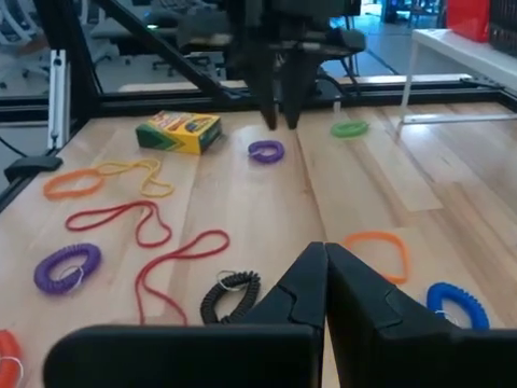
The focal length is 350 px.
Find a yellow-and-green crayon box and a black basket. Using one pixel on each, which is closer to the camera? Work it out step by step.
Yellow-and-green crayon box: at (176, 130), depth ≈ 47.1 cm
Black basket: at (511, 42), depth ≈ 36.3 cm
Comparison: 36.3 < 47.1
Closer to the camera: black basket
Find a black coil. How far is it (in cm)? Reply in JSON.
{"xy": [238, 279], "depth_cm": 27.8}
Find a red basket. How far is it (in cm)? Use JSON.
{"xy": [475, 30], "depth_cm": 41.6}
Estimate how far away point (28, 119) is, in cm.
56.6
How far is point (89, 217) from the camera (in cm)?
35.8
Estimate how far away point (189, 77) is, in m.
0.570
